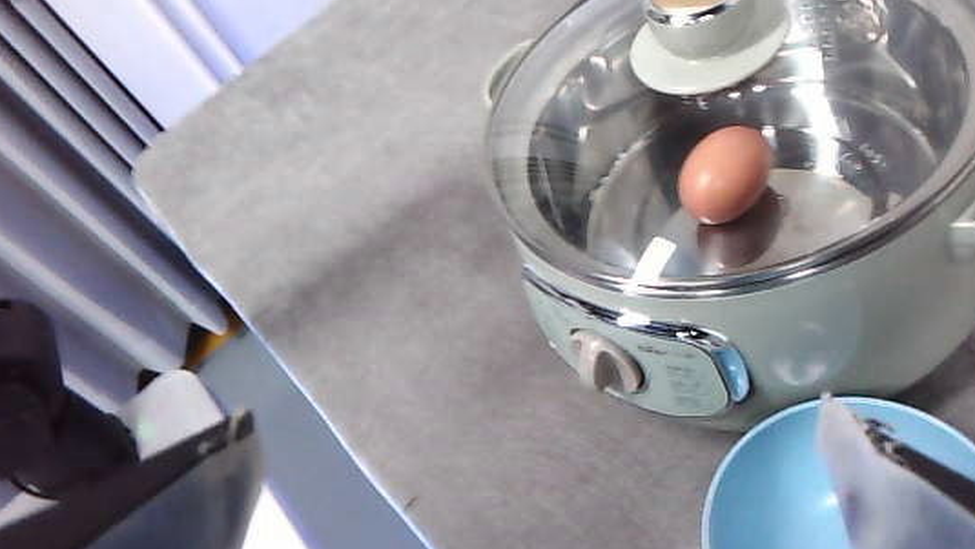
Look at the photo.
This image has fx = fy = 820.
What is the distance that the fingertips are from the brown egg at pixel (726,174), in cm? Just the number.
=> 31.2
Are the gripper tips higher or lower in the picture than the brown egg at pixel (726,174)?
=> lower
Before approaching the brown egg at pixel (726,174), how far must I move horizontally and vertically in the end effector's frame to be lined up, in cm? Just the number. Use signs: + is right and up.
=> [9.1, -3.2]
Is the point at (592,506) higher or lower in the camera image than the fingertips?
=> lower
